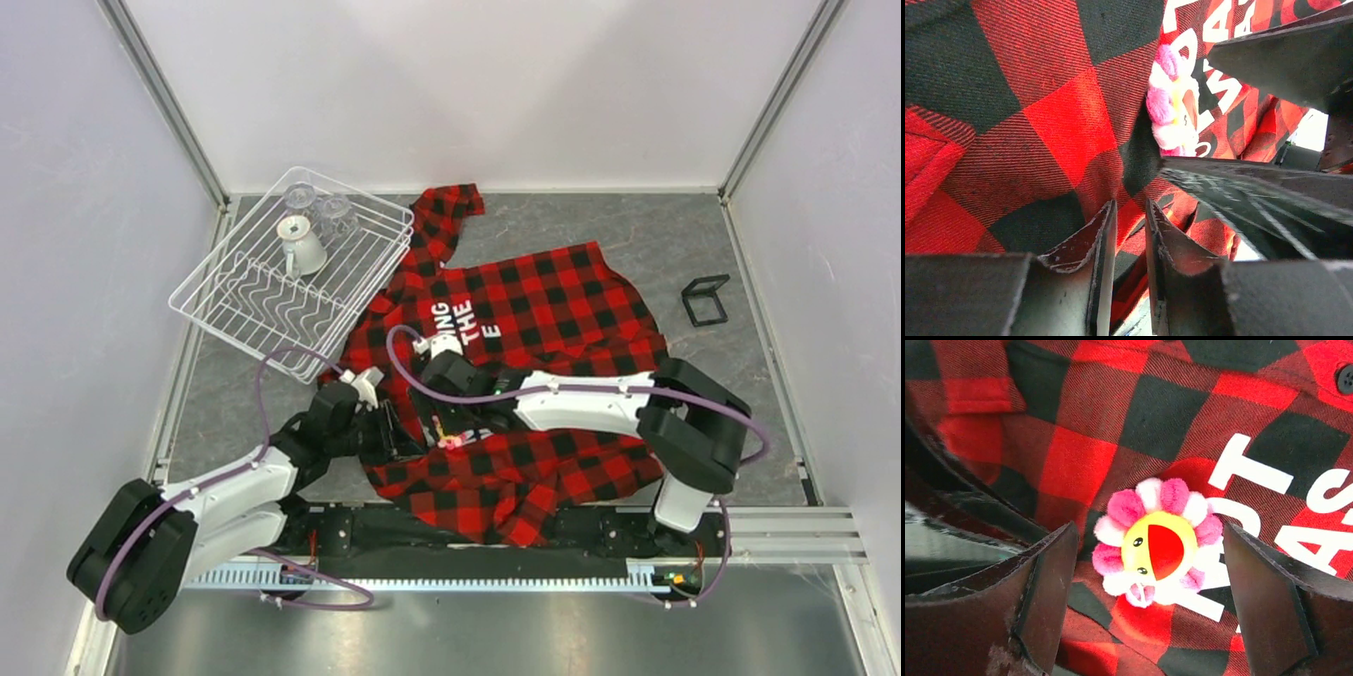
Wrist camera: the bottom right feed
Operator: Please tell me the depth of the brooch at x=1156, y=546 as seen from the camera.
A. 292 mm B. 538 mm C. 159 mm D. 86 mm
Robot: C.
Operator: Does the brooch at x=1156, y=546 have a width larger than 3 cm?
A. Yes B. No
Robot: A.
